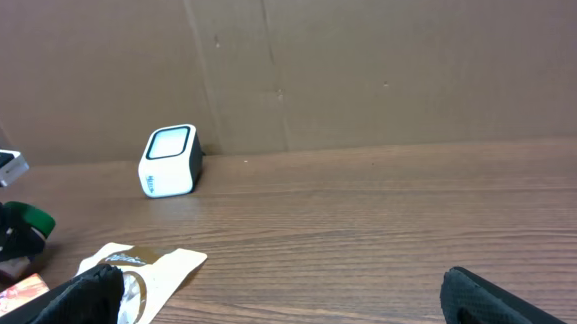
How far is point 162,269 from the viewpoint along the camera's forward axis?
389 mm

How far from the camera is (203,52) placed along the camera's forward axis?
1.996 ft

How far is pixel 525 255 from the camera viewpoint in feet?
1.063

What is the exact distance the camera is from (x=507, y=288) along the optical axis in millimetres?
293

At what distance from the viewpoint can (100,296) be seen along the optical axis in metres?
0.084

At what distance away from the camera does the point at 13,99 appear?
2.567ft

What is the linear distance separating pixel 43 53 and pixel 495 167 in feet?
2.964

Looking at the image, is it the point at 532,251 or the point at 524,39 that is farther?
the point at 524,39

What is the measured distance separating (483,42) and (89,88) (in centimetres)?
77.2

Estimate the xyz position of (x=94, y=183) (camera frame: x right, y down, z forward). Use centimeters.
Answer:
(-39.9, 4.4, 66.2)

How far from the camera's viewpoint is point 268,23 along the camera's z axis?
1.832 ft

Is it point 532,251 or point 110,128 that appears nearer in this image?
point 532,251

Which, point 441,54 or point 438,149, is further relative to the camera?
point 438,149

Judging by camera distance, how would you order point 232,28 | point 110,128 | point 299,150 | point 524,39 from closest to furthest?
point 524,39
point 232,28
point 299,150
point 110,128

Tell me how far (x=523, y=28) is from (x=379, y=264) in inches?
16.60

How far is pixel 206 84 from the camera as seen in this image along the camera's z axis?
637 mm

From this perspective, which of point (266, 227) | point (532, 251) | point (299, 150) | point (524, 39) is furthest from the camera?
point (299, 150)

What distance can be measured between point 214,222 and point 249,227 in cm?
5.8

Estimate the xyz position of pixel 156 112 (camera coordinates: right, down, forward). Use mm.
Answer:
(-284, -106, 696)

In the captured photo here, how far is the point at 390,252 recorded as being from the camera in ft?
1.174

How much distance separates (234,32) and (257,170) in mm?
251

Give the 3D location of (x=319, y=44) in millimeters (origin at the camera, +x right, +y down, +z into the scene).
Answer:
(53, -201, 556)

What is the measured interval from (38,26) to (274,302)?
2.457 ft
